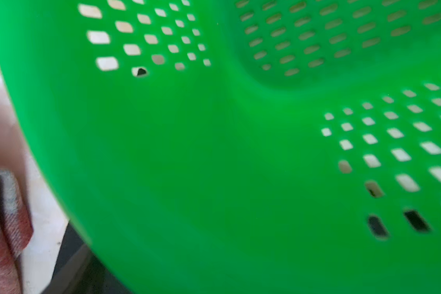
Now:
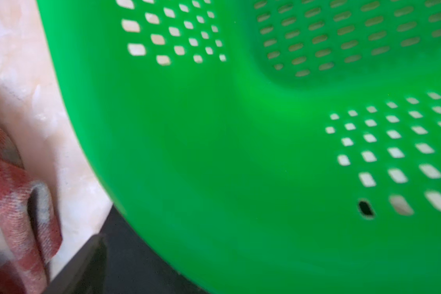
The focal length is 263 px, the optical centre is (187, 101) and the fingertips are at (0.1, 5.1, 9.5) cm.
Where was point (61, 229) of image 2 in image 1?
[31, 220]
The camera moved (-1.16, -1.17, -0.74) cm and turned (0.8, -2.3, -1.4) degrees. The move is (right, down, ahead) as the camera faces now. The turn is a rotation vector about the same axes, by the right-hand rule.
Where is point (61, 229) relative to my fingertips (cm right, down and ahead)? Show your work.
Same point in image 1: (31, 220)
Lens distortion: small
With the camera's turn undone = (31, 220) rotated by (-0.8, 2.3, 1.4) degrees = (41, 218)
Parallax in x = 41 - 61 = -20 px
Pixels from centre = 41 - 187 = -146 px
Depth = (focal length * move right - pixels from centre * move ahead) / parallax = (263 * (-1.16) - (-146) * (-0.74)) / (-20) = (-305.08 - 108.04) / (-20) = -413.12 / (-20) = 20.7 cm
Right of the camera ≈ -9.9 cm
Down from the camera ≈ 9.4 cm
Offset = (right, down, depth) - fingertips = (-9.9, 9.4, 20.7) - (0.1, 5.1, 9.5) = (-10.0, 4.3, 11.2) cm
Would closing now pinch that exact spot? no
